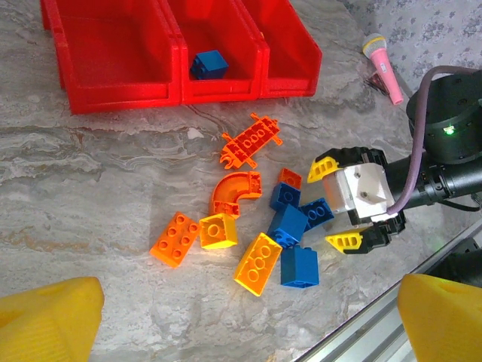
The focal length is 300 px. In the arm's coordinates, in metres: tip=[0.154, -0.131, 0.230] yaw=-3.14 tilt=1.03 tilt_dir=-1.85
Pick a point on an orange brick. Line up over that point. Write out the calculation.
Orange brick: at (178, 237)
Going straight down, the gripper lands at: (145, 329)
Error right in the image ≈ 0.015 m
Error up in the image ≈ 0.084 m
Image right, in the arm's axes = (cos(yaw), sin(yaw)) = (cos(-3.14), sin(-3.14)) = (-1.000, -0.002)
Image up, in the arm's axes = (-sin(yaw), cos(yaw)) = (0.002, -1.000)
Move = error right × image right + error up × image up = 0.015 × (-1.000, -0.002) + 0.084 × (0.002, -1.000) = (-0.015, -0.084) m
Goal = tip + move = (0.154, -0.131) + (-0.015, -0.084) = (0.139, -0.215) m
Length of the move = √((-0.015)² + (-0.084)²) = 0.085 m
Lined up before moving (within 0.02 m)? 0.085 ≥ 0.02, so no
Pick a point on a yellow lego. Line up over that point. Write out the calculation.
Yellow lego: at (254, 268)
Going straight down, the gripper lands at: (145, 329)
Error right in the image ≈ 0.102 m
Error up in the image ≈ 0.063 m
Image right, in the arm's axes = (cos(yaw), sin(yaw)) = (cos(-3.14), sin(-3.14)) = (-1.000, -0.002)
Image up, in the arm's axes = (-sin(yaw), cos(yaw)) = (0.002, -1.000)
Move = error right × image right + error up × image up = 0.102 × (-1.000, -0.002) + 0.063 × (0.002, -1.000) = (-0.102, -0.063) m
Goal = tip + move = (0.154, -0.131) + (-0.102, -0.063) = (0.052, -0.194) m
Length of the move = √((-0.102)² + (-0.063)²) = 0.120 m
Lined up before moving (within 0.02 m)? 0.120 ≥ 0.02, so no
